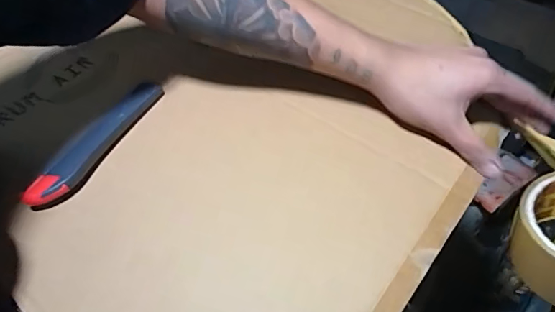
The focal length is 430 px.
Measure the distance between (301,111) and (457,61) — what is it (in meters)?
0.145

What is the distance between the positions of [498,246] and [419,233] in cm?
141.1

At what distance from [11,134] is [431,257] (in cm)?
40.1

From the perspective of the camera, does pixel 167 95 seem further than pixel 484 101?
Yes

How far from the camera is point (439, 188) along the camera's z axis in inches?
14.17

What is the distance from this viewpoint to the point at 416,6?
1.661 feet

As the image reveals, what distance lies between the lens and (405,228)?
0.341 metres

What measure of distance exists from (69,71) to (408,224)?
38.1 cm

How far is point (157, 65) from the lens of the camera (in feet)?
1.544

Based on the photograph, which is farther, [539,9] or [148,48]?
[539,9]

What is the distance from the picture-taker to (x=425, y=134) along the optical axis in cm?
38.7

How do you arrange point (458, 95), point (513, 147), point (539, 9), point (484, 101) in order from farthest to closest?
point (539, 9) → point (513, 147) → point (484, 101) → point (458, 95)

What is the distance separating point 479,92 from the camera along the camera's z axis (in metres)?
0.361

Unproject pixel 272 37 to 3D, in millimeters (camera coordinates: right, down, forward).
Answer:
(-5, -102, 371)

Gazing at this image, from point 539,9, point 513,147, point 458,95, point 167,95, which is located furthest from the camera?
point 539,9

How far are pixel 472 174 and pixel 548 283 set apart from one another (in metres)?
0.105

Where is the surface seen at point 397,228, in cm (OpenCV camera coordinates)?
(9.4, 5.8, 34.1)

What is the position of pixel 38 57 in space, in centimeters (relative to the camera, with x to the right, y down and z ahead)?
(-26.8, -11.1, 48.6)

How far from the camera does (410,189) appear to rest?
36.2 cm

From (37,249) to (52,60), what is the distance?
228 millimetres

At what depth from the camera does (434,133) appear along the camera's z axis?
37.4cm

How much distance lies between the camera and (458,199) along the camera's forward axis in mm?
352

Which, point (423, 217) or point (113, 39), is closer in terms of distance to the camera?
point (423, 217)
